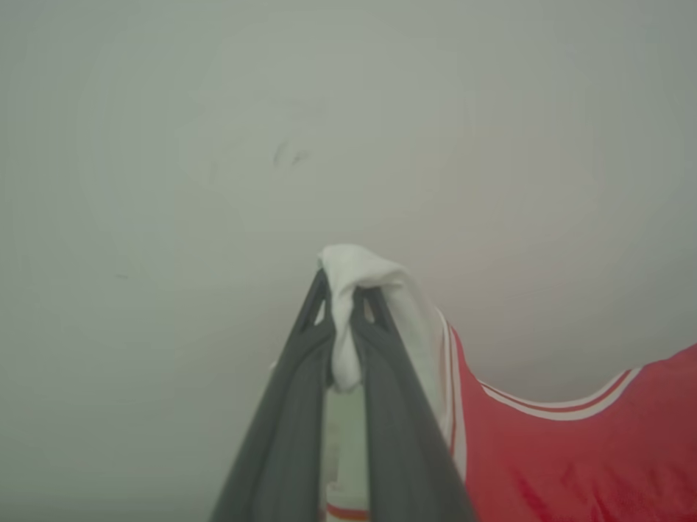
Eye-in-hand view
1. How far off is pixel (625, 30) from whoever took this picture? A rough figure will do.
approx. 9 in
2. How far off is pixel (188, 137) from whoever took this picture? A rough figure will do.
approx. 9 in
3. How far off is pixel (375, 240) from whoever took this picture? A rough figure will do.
approx. 10 in
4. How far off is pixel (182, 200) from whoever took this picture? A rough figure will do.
approx. 10 in
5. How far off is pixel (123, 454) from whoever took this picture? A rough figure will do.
approx. 13 in
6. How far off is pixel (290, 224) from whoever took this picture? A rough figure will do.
approx. 10 in
